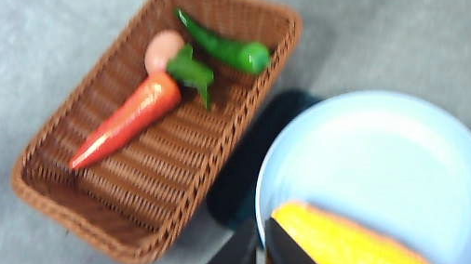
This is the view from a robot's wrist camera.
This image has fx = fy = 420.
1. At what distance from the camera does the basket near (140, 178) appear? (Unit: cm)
approx. 43.5 cm
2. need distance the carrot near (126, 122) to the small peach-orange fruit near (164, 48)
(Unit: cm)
approx. 9.1 cm
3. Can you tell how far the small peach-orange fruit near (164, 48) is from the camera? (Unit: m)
approx. 0.459 m
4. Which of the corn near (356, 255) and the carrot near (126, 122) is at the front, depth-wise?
the corn
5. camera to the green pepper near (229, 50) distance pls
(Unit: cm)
approx. 44.3 cm
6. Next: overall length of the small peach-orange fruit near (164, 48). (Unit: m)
approx. 0.056 m
